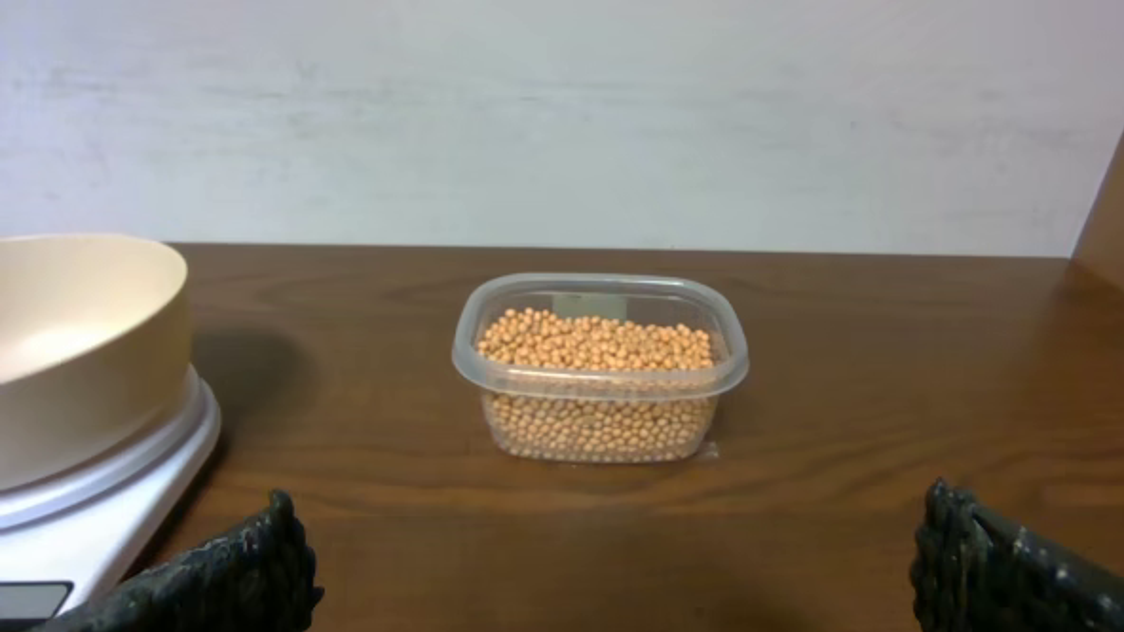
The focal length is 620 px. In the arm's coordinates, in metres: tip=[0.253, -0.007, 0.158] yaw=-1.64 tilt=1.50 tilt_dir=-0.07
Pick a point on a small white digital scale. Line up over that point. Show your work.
Small white digital scale: pixel (82, 519)
Spot straight below the gripper: below the picture
Gap right in the picture ≈ -0.232 m
Gap up in the picture ≈ 0.133 m
Picture right, in the arm's axes = (cos(yaw), sin(yaw)) = (cos(-1.64), sin(-1.64)) = (-0.069, -0.998)
Picture up, in the arm's axes = (-sin(yaw), cos(yaw)) = (0.998, -0.069)
Move = gap right · picture right + gap up · picture up = -0.232 · (-0.069, -0.998) + 0.133 · (0.998, -0.069) = (0.149, 0.222) m
New position = tip + move = (0.253, -0.007) + (0.149, 0.222) = (0.402, 0.215) m
Length of the move = √(0.149² + 0.222²) = 0.267 m
Lined up to begin with (within 0.02 m)? 0.267 ≥ 0.02, so no
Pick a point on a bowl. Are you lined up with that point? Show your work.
Bowl: pixel (95, 312)
Spot straight below the gripper: below the picture
Gap right in the picture ≈ -0.287 m
Gap up in the picture ≈ 0.243 m
Picture right, in the arm's axes = (cos(yaw), sin(yaw)) = (cos(-1.64), sin(-1.64)) = (-0.069, -0.998)
Picture up, in the arm's axes = (-sin(yaw), cos(yaw)) = (0.998, -0.069)
Move = gap right · picture right + gap up · picture up = -0.287 · (-0.069, -0.998) + 0.243 · (0.998, -0.069) = (0.262, 0.270) m
New position = tip + move = (0.253, -0.007) + (0.262, 0.270) = (0.515, 0.263) m
Length of the move = √(0.262² + 0.270²) = 0.376 m
Lined up (within 0.02 m)? 0.376 ≥ 0.02, so no
